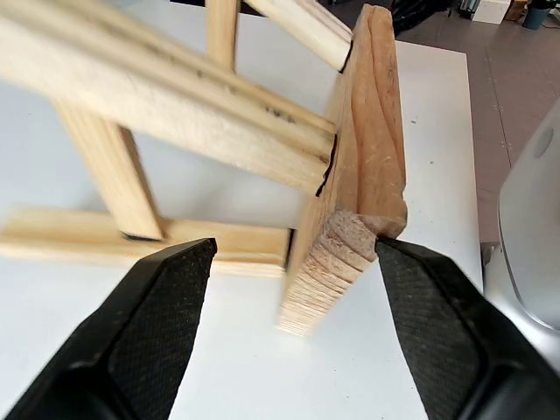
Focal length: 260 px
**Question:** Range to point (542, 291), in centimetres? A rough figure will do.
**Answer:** 16

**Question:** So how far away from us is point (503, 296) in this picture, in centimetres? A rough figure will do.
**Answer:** 21

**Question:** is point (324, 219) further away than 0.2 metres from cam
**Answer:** No.

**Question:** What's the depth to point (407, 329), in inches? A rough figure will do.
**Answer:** 3

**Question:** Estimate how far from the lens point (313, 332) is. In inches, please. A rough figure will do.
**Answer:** 7

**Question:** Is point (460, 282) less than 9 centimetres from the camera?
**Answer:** Yes.

